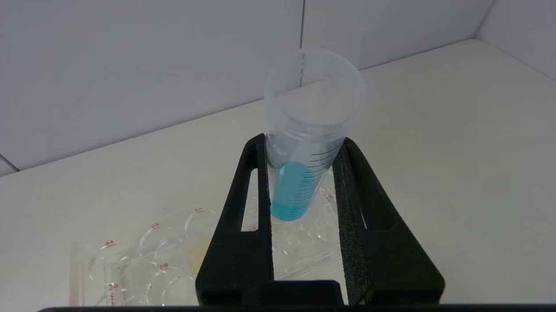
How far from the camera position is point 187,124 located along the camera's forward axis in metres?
0.42

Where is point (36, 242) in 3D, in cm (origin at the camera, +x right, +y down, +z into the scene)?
(-26.1, 9.4, 30.7)

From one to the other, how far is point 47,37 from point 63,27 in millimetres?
19

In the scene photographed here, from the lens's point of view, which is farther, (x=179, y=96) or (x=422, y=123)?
(x=422, y=123)

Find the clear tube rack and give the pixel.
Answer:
(143, 260)

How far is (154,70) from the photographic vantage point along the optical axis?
340mm

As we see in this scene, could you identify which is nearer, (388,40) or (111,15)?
(111,15)

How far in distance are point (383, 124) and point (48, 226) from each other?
1.466 ft

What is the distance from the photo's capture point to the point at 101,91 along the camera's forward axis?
1.089 ft

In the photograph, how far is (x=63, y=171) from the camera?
0.36 meters

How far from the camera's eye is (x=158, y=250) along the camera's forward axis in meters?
0.30

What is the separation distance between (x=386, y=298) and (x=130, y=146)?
398mm

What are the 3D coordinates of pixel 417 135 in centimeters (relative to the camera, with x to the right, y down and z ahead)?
(20.2, -3.0, 41.2)

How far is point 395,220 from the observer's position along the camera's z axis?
80 mm

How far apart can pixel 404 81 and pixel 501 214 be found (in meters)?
0.25

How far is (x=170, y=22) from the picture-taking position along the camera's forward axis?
0.31 metres

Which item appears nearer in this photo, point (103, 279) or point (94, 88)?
point (103, 279)

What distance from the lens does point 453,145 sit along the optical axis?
15.82 inches
